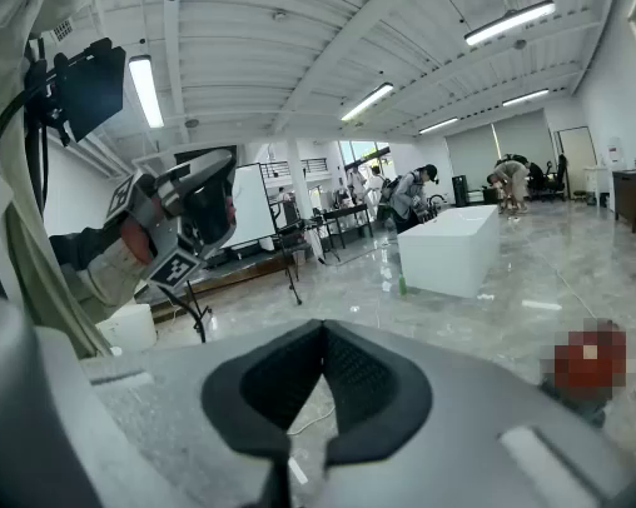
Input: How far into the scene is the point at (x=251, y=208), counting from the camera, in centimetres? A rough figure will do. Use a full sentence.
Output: The estimated depth of the point at (x=251, y=208) from the camera is 205 centimetres.
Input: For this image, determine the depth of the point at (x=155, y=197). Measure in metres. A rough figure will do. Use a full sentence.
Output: The point at (x=155, y=197) lies at roughly 0.19 metres from the camera.
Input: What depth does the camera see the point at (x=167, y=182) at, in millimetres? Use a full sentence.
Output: Seen from the camera, the point at (x=167, y=182) lies at a depth of 187 millimetres.
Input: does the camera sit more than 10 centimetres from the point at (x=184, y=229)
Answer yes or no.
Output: Yes
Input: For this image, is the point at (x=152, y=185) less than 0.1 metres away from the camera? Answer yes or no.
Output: No
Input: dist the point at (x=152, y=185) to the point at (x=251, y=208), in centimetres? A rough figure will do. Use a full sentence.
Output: In the real scene, the point at (x=152, y=185) and the point at (x=251, y=208) are separated by 200 centimetres, point to point.
